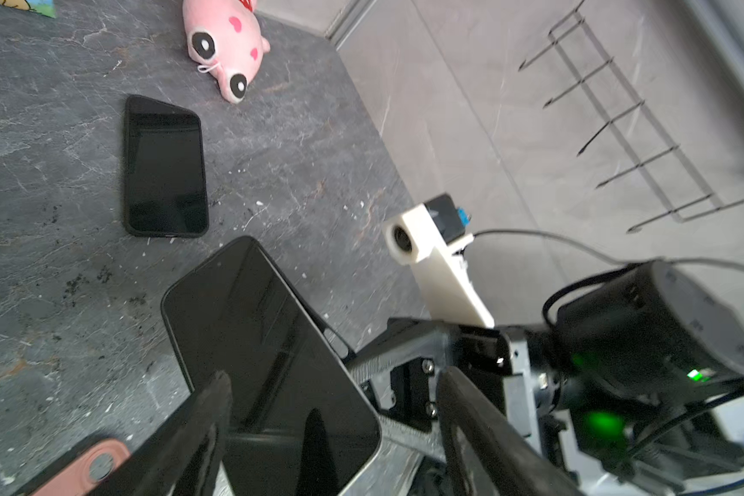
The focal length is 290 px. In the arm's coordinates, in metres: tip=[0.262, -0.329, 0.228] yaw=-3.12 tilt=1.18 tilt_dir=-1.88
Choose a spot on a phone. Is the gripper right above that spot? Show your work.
Phone: at (165, 181)
Where the gripper would land: (167, 420)
Gap right in the image ≈ -0.062 m
Gap up in the image ≈ 0.192 m
Image right, in the arm's axes = (cos(yaw), sin(yaw)) = (cos(-3.12), sin(-3.12)) = (-1.000, -0.022)
Image up, in the arm's axes = (-sin(yaw), cos(yaw)) = (0.022, -1.000)
Move = gap right * image right + gap up * image up = -0.062 * (-1.000, -0.022) + 0.192 * (0.022, -1.000) = (0.066, -0.191) m
New position = tip + move = (0.262, -0.329) + (0.066, -0.191) = (0.328, -0.520) m
Distance to move = sqrt(0.066^2 + (-0.191)^2) = 0.202 m
Lined up (within 0.02 m)? 0.202 >= 0.02, so no
